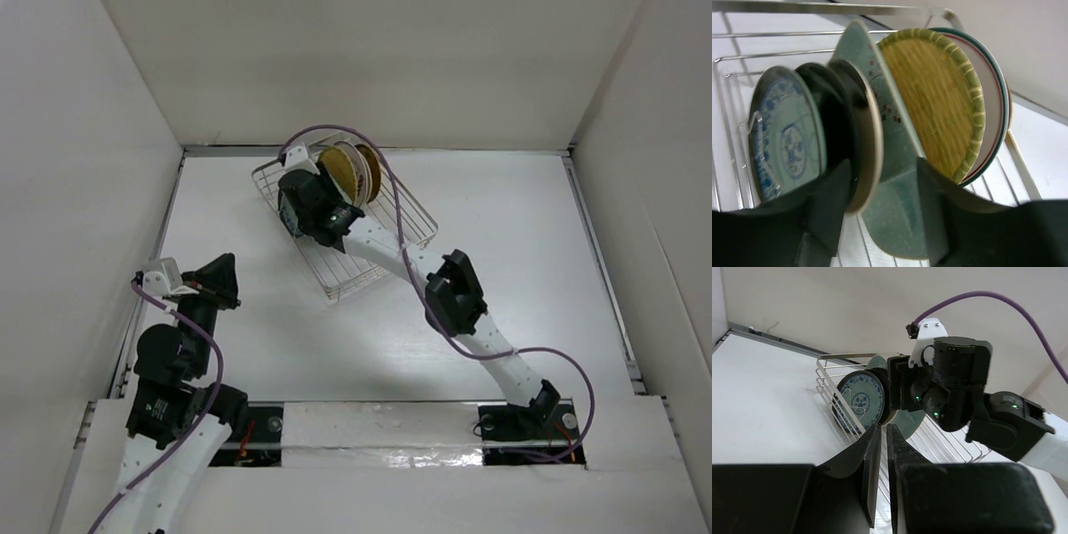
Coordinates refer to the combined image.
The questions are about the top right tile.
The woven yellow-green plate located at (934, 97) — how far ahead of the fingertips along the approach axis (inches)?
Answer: 3.0
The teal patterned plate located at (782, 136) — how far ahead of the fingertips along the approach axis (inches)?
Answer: 2.3
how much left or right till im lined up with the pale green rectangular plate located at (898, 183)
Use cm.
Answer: 1.1 right
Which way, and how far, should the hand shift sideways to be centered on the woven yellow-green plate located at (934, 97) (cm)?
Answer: 4.6 right
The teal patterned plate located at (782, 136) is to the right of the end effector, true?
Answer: no
